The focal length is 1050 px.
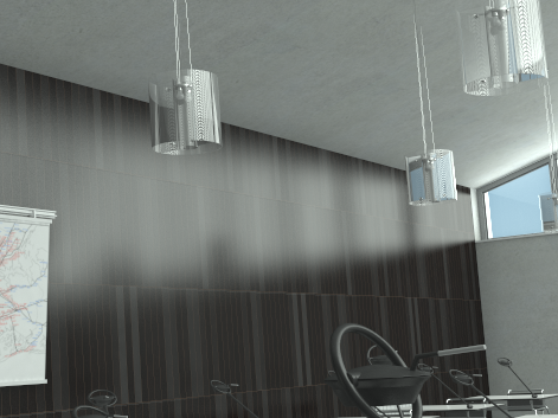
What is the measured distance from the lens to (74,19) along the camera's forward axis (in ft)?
22.8

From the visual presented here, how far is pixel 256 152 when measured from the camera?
9687 millimetres

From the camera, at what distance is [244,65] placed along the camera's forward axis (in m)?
8.36

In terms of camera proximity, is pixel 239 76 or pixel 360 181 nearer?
pixel 239 76

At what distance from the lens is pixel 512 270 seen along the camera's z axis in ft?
44.2

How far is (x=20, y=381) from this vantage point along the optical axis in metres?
6.77

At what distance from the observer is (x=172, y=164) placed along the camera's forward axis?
859 cm

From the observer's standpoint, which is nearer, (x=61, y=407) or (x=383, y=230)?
(x=61, y=407)

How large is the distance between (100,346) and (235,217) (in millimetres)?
2123

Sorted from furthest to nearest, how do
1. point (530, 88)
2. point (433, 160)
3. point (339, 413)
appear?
1. point (339, 413)
2. point (433, 160)
3. point (530, 88)

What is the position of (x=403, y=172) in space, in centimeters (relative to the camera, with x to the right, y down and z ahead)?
(145, -42, 1227)

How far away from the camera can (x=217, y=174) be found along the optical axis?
29.9ft

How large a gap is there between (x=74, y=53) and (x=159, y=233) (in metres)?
1.67

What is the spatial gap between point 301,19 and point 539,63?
3.80 meters

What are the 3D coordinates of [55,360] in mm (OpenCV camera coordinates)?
(-1537, 1041, 7158)

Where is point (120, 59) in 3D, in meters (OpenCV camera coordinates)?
(-1.15, -1.08, 7.64)

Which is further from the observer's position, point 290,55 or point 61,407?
point 290,55

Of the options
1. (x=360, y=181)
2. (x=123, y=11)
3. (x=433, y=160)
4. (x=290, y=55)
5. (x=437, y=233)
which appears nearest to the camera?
(x=123, y=11)

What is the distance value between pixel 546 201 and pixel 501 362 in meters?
1.64

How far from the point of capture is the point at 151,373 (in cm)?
798

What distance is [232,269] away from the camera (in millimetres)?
9085

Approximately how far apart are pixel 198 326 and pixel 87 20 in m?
2.78

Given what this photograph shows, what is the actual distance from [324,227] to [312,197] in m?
0.35
